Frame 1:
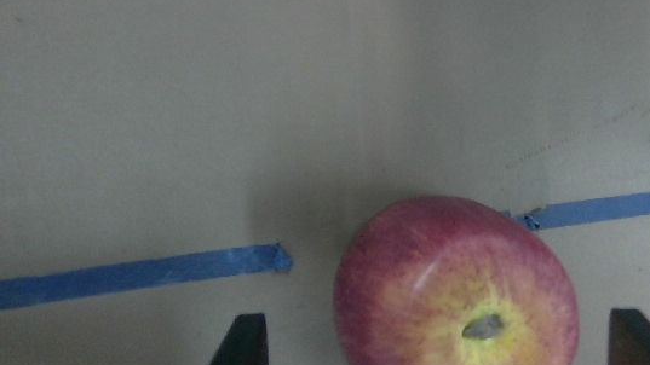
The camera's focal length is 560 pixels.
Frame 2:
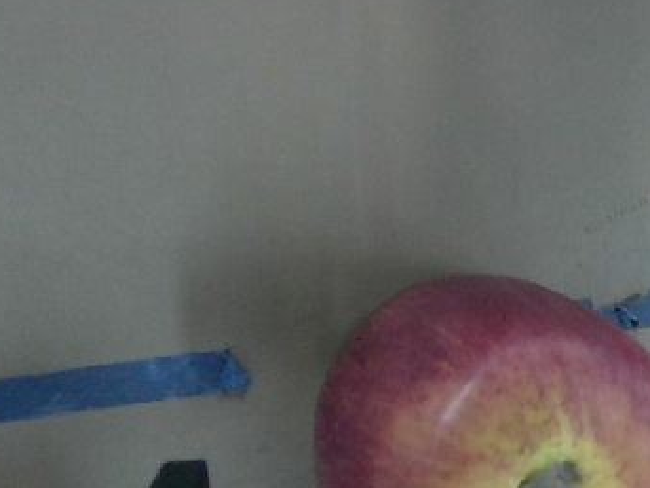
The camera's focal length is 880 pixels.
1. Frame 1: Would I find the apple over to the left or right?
Right
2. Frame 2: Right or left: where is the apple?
Right
